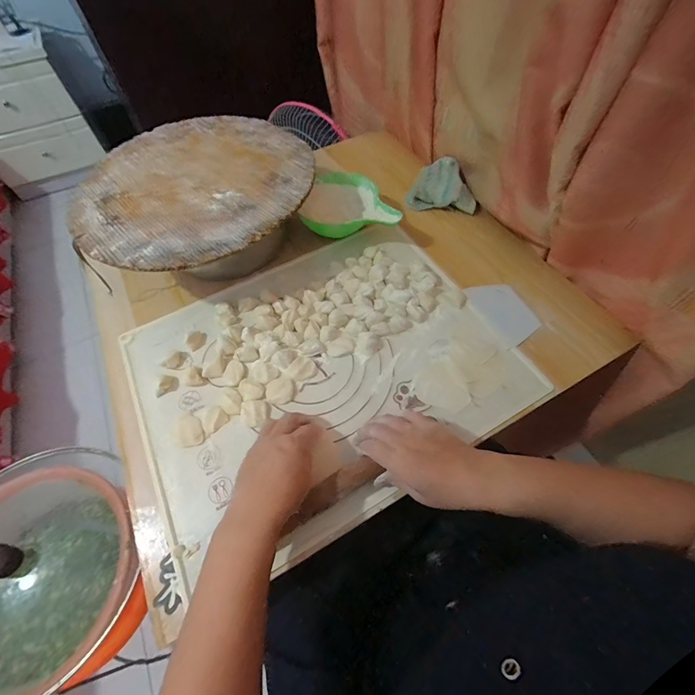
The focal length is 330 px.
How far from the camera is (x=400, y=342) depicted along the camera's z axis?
0.49 meters

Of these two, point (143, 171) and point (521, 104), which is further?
point (143, 171)

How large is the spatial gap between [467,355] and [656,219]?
0.26m

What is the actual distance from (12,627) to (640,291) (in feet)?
3.23

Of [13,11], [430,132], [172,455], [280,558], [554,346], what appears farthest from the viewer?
[13,11]

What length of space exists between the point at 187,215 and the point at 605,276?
0.60 metres

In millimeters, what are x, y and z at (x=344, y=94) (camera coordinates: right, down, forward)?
(-9, -638, 841)

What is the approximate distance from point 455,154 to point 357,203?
21.9 cm

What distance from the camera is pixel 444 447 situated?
34.0 cm

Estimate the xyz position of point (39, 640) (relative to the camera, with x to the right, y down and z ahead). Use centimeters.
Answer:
(-43.1, 41.0, 46.7)

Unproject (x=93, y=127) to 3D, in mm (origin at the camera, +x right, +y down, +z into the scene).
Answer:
(-1128, -978, 1484)

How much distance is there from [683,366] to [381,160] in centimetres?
65.3

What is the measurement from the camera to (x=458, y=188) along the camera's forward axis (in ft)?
2.03

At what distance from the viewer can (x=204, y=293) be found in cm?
55.8

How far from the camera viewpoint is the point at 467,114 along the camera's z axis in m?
0.56

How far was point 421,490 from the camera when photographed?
1.078 ft

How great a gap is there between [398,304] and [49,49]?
6.005ft

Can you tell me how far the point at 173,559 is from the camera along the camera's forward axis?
0.37 meters

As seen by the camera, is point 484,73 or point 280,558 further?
point 484,73

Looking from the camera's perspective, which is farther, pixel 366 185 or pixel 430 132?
pixel 430 132

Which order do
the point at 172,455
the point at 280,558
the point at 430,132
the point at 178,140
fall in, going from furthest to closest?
the point at 430,132
the point at 178,140
the point at 172,455
the point at 280,558

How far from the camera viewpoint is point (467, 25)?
47.9 cm

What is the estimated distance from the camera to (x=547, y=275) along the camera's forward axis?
0.55 meters
